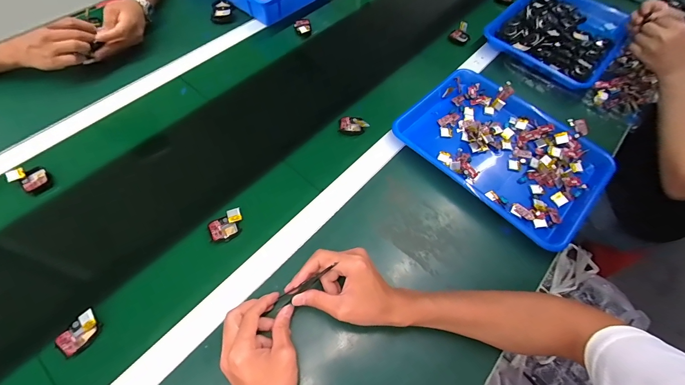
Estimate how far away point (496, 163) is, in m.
0.553
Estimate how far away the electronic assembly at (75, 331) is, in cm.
39.9
